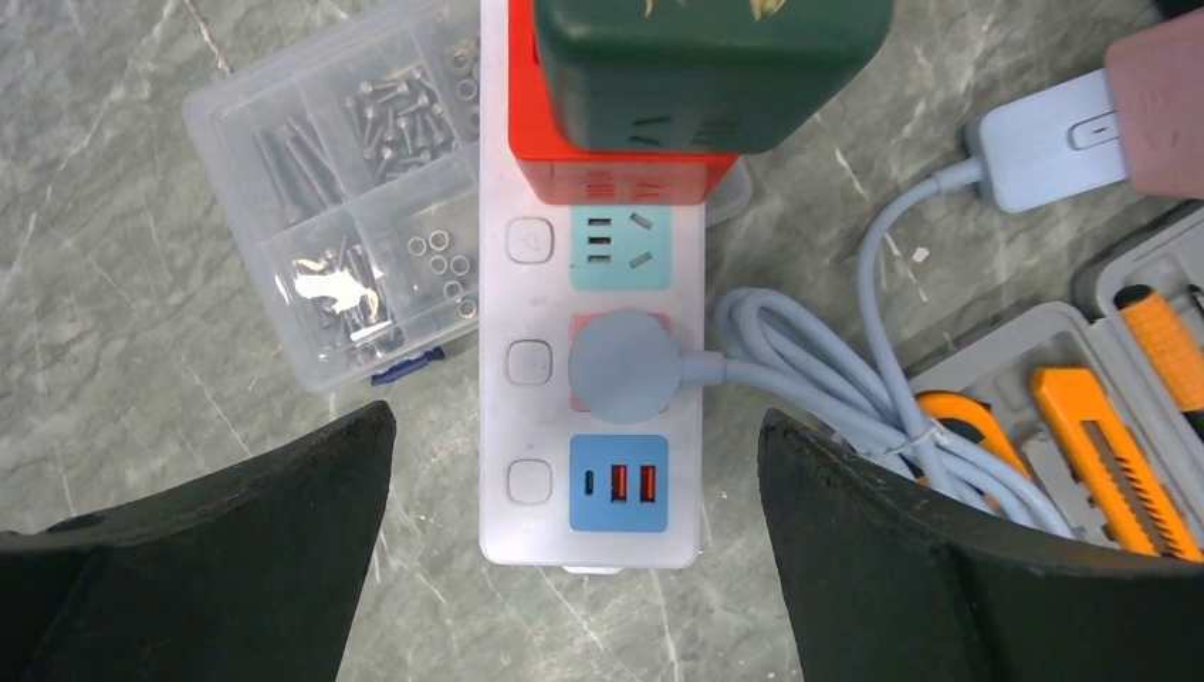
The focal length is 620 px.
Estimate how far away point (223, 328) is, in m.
0.296
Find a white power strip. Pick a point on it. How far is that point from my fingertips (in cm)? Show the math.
Where the fingertips would meet: pixel (575, 417), depth ≈ 14.9 cm
White power strip: pixel (574, 468), depth ≈ 21.3 cm
Forward = object depth - fingertip depth = 21.3 - 14.9 = 6.4 cm
Right of the fingertips ≈ -0.3 cm
Down from the fingertips ≈ 2.5 cm
Straight-line distance = sqrt(forward^2 + right^2 + down^2) = sqrt(6.4^2 + (-0.3)^2 + 2.5^2) = 6.9 cm
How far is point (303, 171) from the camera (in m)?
0.277
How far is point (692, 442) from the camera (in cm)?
21.2
